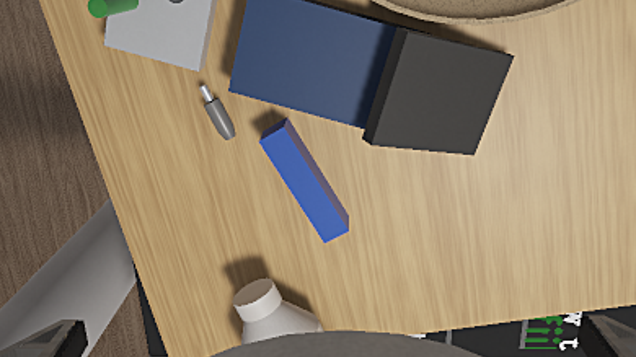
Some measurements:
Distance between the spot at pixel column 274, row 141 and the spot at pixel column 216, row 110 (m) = 0.04
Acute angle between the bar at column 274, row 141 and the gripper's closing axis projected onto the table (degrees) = 60
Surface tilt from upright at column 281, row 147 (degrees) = 90
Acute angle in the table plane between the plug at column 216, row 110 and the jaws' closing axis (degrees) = 65
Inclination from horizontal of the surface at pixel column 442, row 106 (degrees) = 31
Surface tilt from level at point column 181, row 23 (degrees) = 0
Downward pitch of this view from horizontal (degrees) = 70
